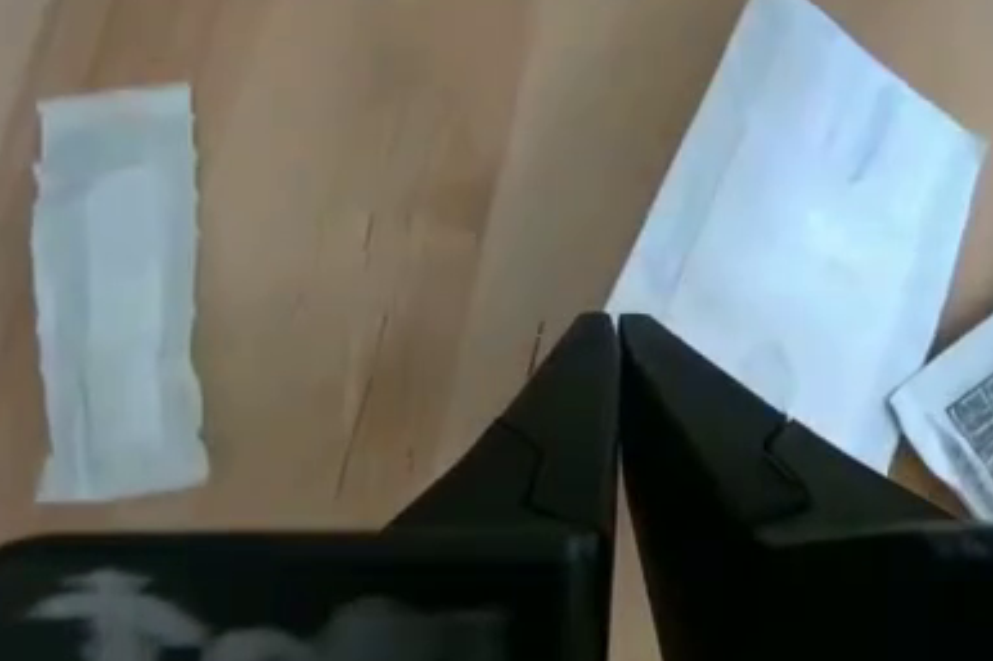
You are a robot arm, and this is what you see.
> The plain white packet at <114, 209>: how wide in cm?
2 cm
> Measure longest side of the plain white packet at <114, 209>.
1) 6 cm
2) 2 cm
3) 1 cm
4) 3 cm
1) 6 cm
